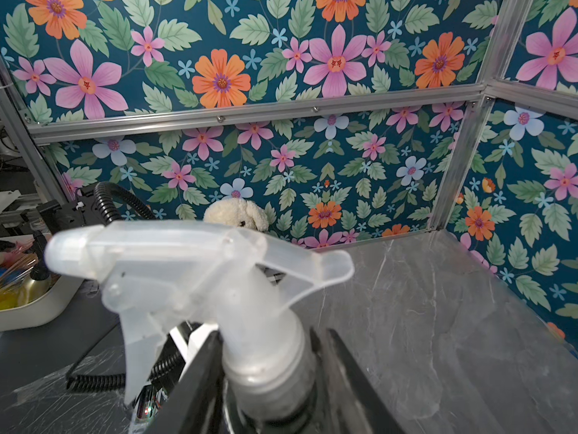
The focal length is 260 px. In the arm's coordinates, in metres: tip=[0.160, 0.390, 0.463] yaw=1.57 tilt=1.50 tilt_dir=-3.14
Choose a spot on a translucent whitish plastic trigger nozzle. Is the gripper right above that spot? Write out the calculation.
Translucent whitish plastic trigger nozzle: pixel (188, 260)
Going straight down, the gripper lands at: (267, 345)
Gap right in the image ≈ -0.022 m
Gap up in the image ≈ 0.002 m
Image right, in the arm's axes = (cos(yaw), sin(yaw)) = (cos(1.57), sin(1.57)) = (0.001, 1.000)
Image up, in the arm's axes = (-sin(yaw), cos(yaw)) = (-1.000, 0.001)
Move = gap right * image right + gap up * image up = -0.022 * (0.001, 1.000) + 0.002 * (-1.000, 0.001) = (-0.002, -0.022) m
Goal = tip + move = (0.160, 0.390) + (-0.002, -0.022) = (0.158, 0.368) m
Distance to move = sqrt((-0.002)^2 + (-0.022)^2) = 0.022 m
Lined up (within 0.02 m)? 0.022 >= 0.02, so no
